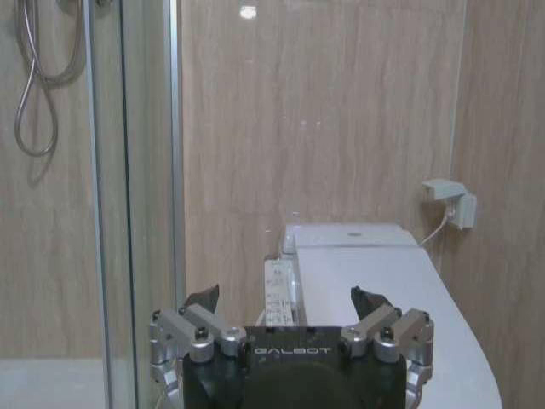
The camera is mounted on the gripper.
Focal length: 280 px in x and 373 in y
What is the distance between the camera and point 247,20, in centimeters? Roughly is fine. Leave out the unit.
101
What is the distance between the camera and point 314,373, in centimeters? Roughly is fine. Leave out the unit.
12
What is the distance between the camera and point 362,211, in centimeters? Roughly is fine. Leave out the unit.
110
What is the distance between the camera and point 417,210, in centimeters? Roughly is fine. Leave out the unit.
112
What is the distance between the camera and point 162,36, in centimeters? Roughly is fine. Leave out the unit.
92
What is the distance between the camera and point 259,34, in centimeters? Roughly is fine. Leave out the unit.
102
